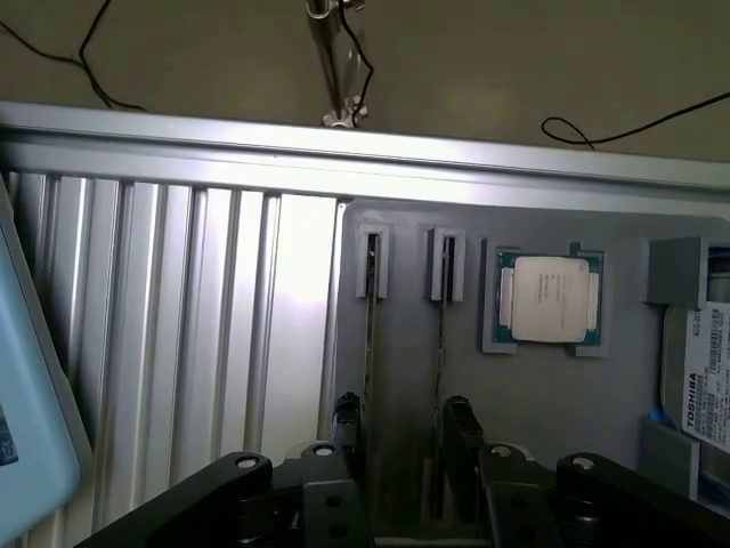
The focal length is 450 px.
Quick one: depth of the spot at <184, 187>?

About 242 mm.

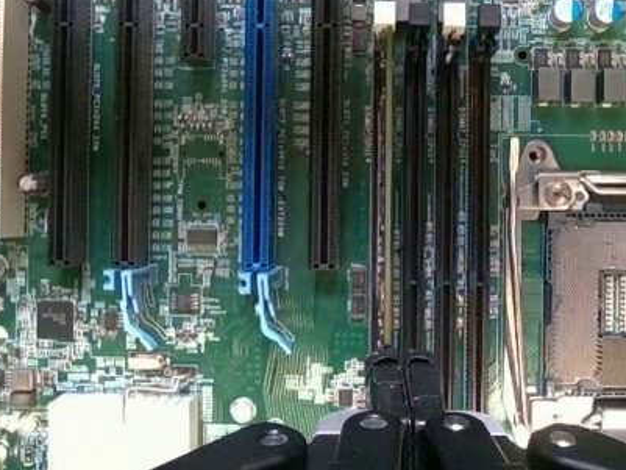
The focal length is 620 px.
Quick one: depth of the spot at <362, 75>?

About 194 mm.

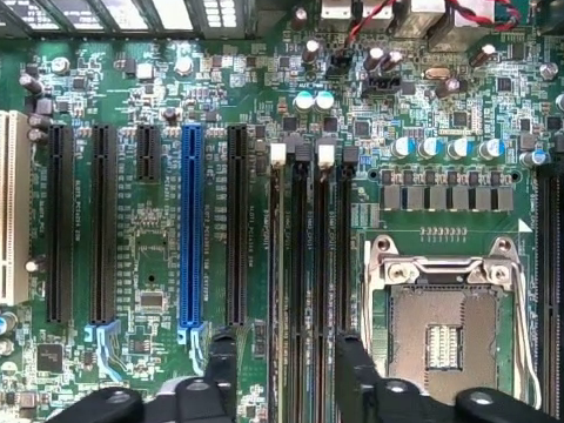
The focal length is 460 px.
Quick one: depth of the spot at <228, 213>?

About 209 mm.

